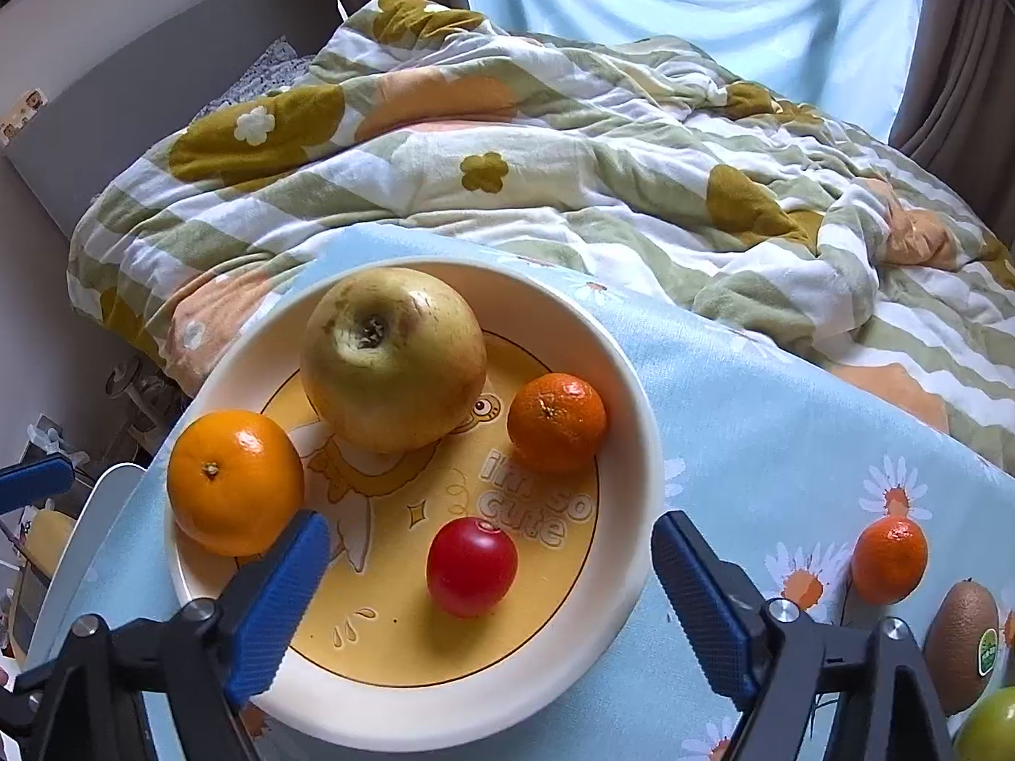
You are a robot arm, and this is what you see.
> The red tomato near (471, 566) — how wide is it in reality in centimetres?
2.9
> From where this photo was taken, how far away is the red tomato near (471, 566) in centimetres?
13.6
